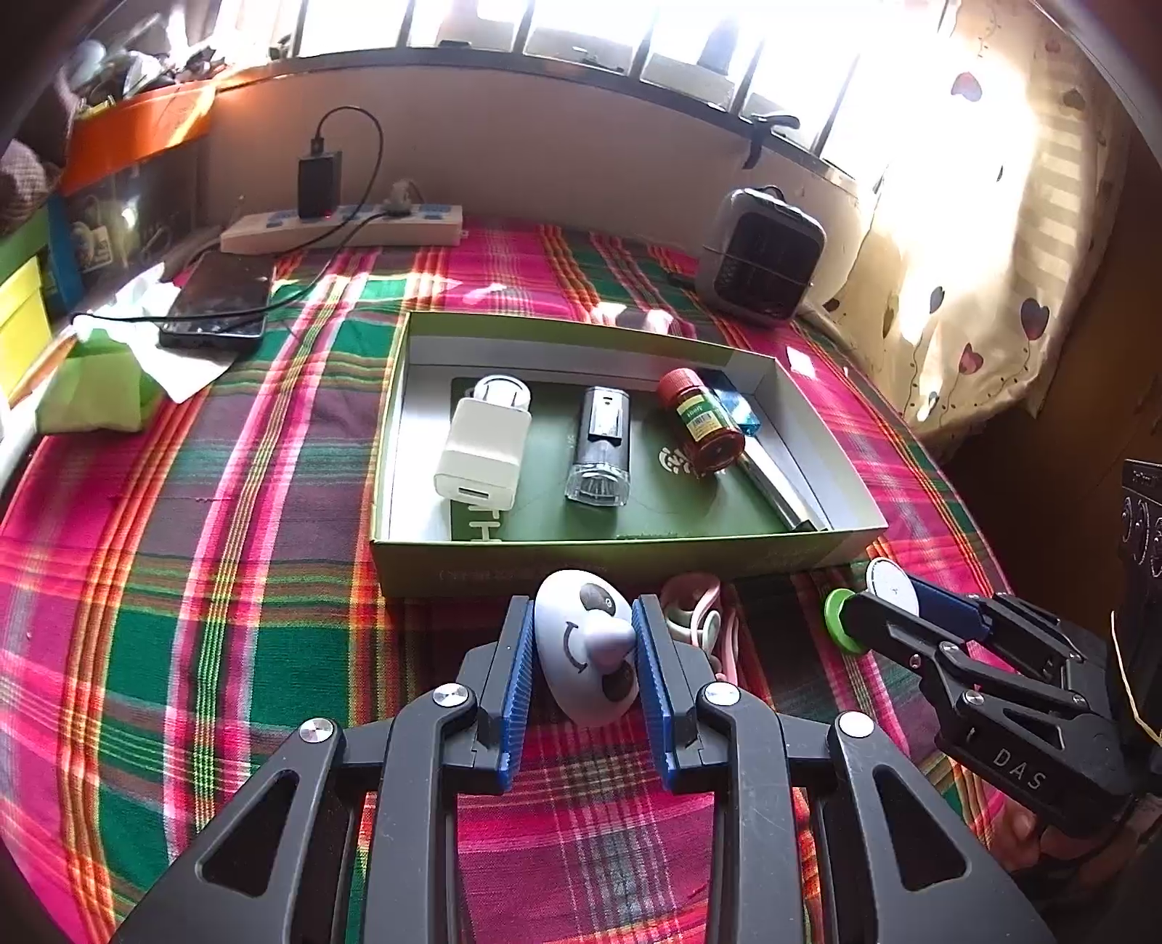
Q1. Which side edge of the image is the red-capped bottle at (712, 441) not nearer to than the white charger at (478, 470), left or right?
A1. left

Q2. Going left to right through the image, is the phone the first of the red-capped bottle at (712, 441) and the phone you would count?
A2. yes

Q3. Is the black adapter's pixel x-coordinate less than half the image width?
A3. yes

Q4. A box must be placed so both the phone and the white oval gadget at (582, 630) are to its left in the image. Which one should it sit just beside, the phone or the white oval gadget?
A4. the white oval gadget

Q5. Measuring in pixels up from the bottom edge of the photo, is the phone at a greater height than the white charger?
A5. yes

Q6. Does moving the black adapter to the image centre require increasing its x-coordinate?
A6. yes

